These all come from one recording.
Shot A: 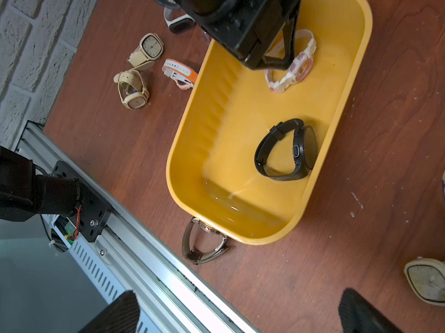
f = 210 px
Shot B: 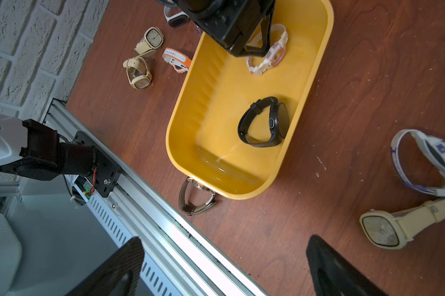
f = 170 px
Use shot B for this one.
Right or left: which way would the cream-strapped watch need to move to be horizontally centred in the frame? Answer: Right.
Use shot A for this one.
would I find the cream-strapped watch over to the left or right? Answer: Left.
